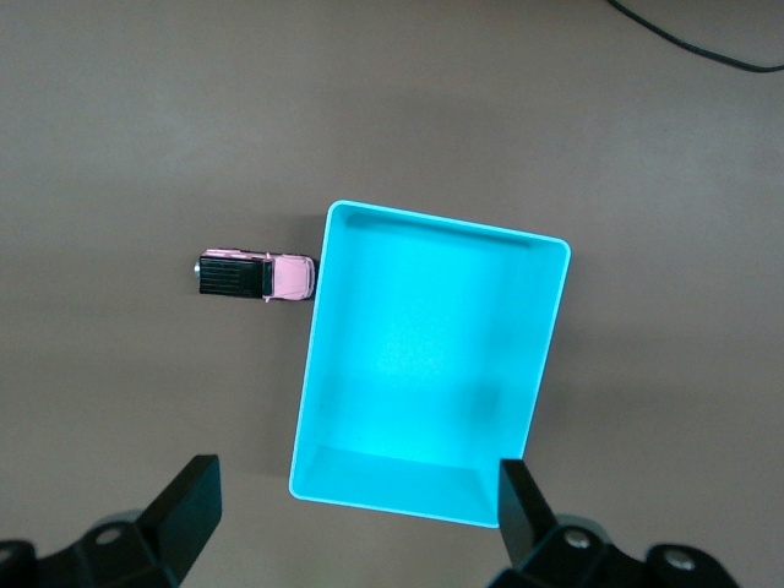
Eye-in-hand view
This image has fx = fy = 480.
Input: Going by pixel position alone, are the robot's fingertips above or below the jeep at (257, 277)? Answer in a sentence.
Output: In the picture, the robot's fingertips are below the jeep at (257, 277).
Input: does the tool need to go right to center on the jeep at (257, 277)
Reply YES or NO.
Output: NO.
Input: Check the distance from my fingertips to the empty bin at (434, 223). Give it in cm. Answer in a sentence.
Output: The empty bin at (434, 223) lies roughly 35.5cm from the fingertips.
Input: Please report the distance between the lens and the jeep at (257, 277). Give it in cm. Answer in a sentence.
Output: The camera depth at the jeep at (257, 277) is 45.5cm.
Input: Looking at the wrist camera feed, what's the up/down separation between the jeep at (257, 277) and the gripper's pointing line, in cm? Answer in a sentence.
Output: In the wrist view, the vertical jog that puts the tool tip in line with the jeep at (257, 277) is 4.3cm up.
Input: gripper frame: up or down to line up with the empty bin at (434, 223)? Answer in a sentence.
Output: In gripper coordinates, the vertical direction toward the empty bin at (434, 223) is up.
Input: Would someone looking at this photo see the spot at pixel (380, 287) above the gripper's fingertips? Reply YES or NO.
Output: YES.
